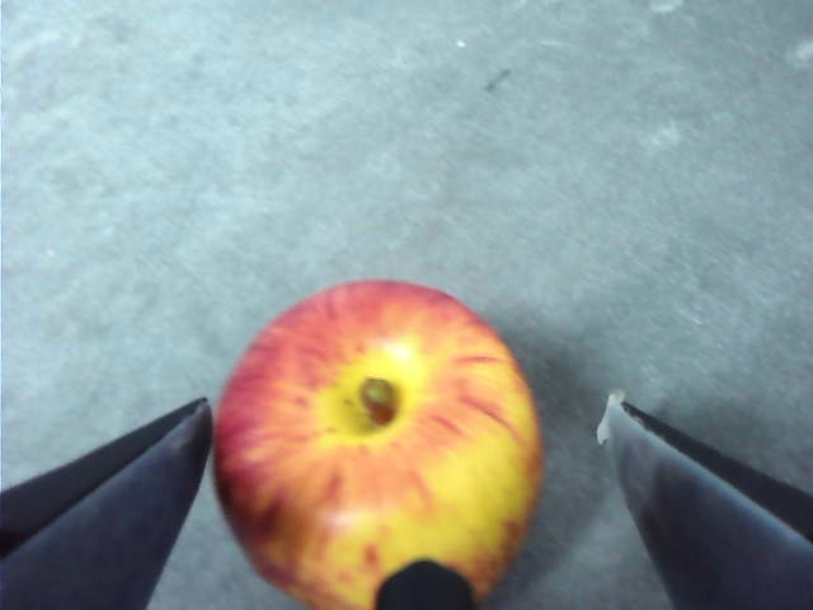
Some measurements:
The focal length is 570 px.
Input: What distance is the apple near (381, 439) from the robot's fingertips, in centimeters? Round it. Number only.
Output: 3
